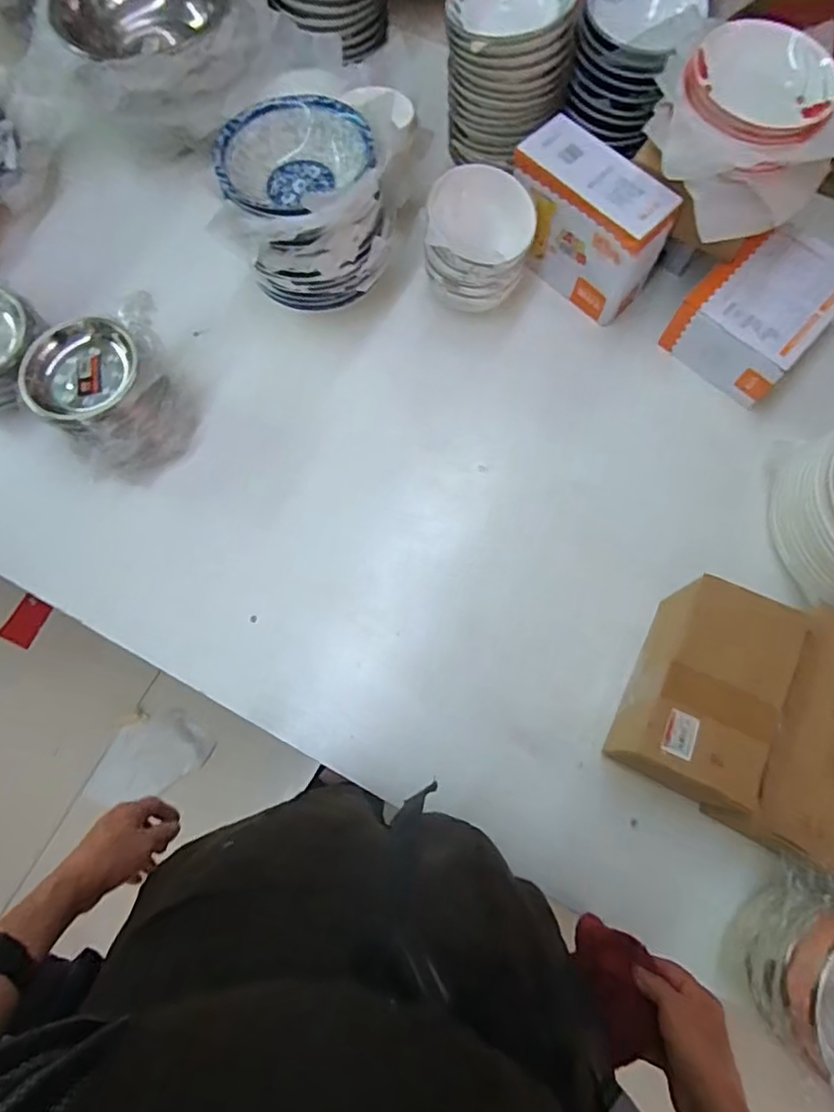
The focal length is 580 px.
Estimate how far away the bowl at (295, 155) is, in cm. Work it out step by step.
Endpoints: (213, 155), (376, 155)
Actual span ~ 21.3 cm
Span in pixels = 376 - 213 = 163 px
Distance = focal length * actual span / span in pixels = 580 * 21.3 / 163 = 75.8 cm
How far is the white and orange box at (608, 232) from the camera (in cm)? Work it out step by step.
Endpoints: (512, 158), (658, 260)
Actual span ~ 26.3 cm
Span in pixels = sqrt((658 - 512)**2 + (260 - 158)**2) = 178 px
Distance = focal length * actual span / span in pixels = 580 * 26.3 / 178 = 85.7 cm
